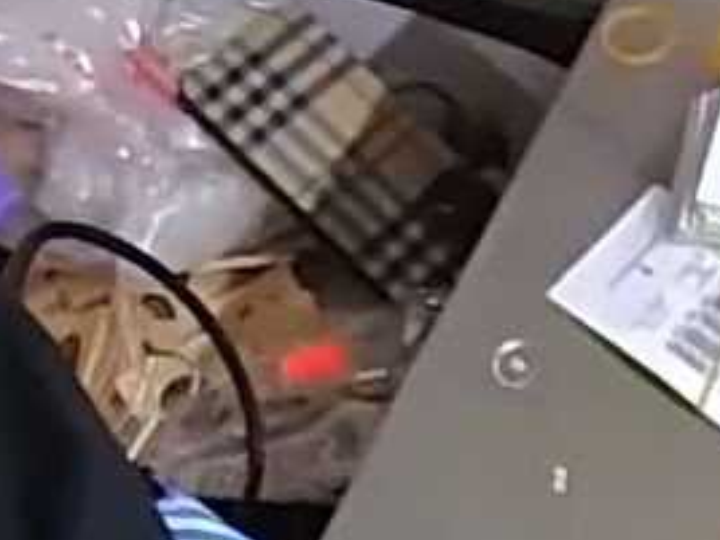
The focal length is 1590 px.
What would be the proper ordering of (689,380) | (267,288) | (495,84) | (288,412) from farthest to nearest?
1. (495,84)
2. (267,288)
3. (288,412)
4. (689,380)

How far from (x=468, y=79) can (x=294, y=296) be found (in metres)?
0.152

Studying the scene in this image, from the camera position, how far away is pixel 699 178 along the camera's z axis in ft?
1.444

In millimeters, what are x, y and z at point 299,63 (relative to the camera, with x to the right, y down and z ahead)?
(-27, -92, 702)

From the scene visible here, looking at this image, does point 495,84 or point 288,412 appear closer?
point 288,412

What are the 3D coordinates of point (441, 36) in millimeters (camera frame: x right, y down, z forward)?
(39, -112, 758)

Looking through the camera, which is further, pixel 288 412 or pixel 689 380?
pixel 288 412

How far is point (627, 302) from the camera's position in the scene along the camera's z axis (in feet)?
1.472

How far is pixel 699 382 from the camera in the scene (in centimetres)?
43.3

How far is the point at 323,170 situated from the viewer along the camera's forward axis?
69.1 cm

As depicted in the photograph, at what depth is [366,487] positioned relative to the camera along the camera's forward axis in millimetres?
435

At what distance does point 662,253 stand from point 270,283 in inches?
10.23

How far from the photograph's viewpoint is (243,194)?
2.239ft

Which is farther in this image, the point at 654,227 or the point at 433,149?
the point at 433,149

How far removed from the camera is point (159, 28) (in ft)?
2.312

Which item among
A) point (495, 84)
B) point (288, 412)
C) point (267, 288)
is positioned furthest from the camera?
point (495, 84)

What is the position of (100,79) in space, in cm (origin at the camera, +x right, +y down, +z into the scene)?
(-11.3, -8.4, 70.0)

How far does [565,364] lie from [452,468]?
0.045 metres

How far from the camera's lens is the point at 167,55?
0.701 meters

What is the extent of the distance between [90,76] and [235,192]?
3.16 inches

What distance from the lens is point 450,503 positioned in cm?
42.7

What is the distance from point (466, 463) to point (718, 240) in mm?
96

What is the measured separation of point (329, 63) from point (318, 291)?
105 mm
